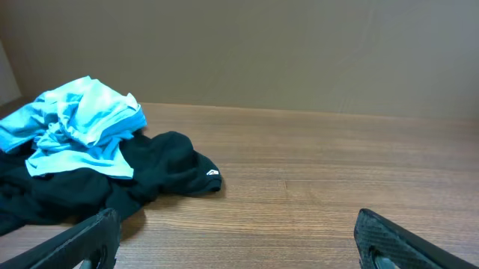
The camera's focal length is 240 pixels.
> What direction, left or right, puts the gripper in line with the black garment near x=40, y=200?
left
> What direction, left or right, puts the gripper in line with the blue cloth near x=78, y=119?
left
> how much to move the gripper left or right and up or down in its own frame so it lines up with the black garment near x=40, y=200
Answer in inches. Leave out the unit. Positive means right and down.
[-8.9, 4.6]
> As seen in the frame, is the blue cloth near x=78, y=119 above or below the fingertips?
above
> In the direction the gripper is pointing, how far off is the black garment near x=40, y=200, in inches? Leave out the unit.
5.6
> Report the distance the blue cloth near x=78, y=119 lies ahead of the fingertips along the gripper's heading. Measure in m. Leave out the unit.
0.241
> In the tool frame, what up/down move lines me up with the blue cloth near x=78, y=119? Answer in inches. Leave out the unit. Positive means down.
2.2
